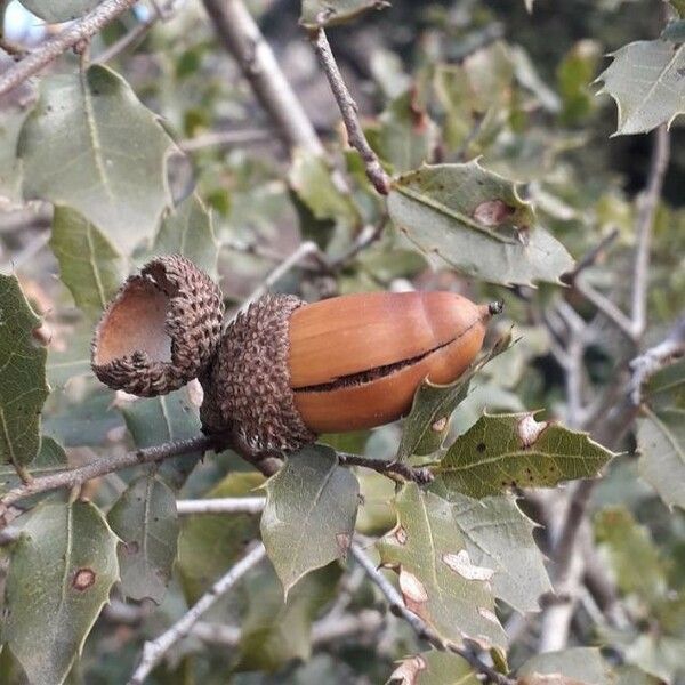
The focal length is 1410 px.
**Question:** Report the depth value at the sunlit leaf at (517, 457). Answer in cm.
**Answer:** The depth is 17.9 cm.

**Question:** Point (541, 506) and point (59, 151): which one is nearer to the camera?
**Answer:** Closer: point (59, 151)

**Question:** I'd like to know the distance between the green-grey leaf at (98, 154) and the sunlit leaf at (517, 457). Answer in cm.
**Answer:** 8.0 cm or so.

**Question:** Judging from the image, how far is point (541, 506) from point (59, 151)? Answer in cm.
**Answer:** I'd say 14.5 cm.

